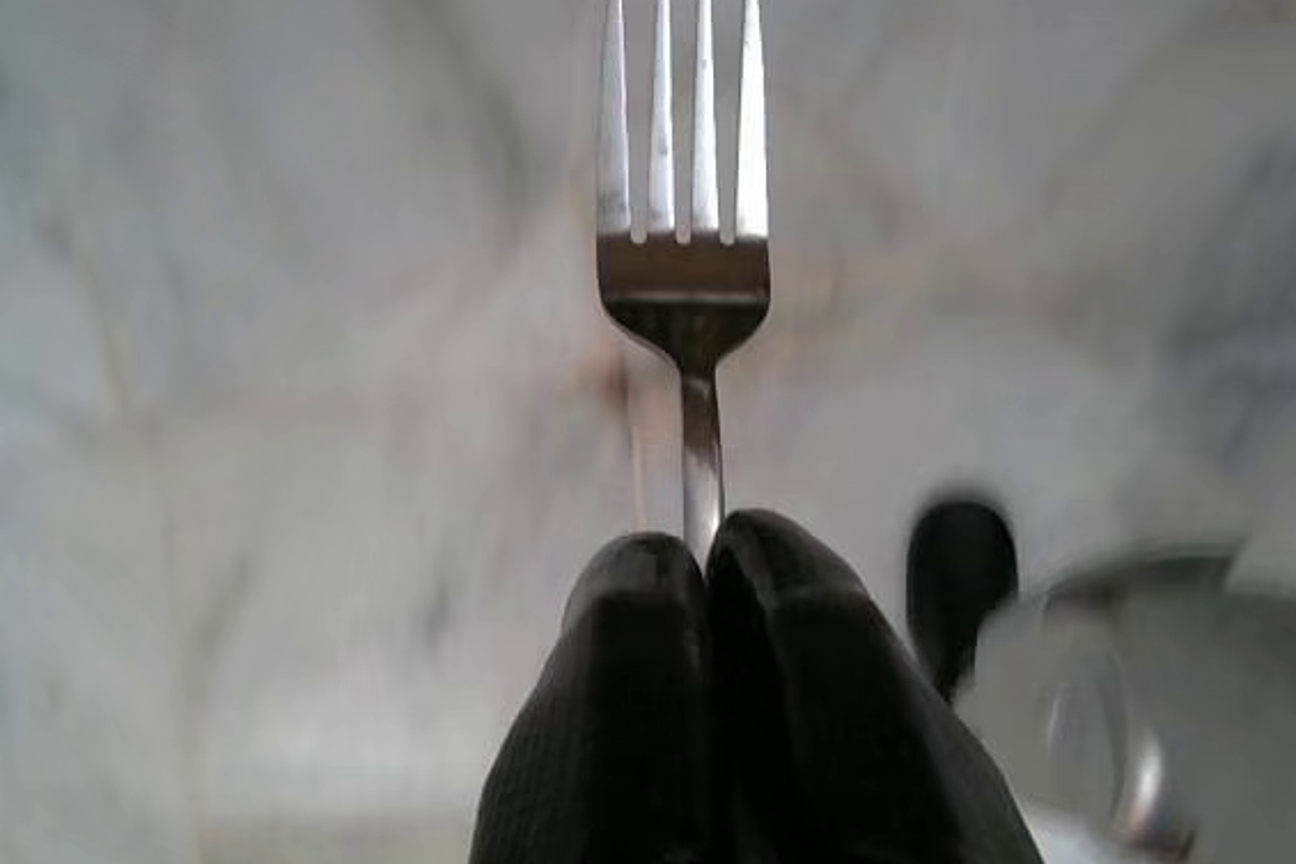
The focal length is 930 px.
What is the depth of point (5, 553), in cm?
77.7
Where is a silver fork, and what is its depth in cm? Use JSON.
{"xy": [691, 299], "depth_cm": 12.5}
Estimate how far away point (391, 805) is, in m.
0.698
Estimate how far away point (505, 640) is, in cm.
68.0
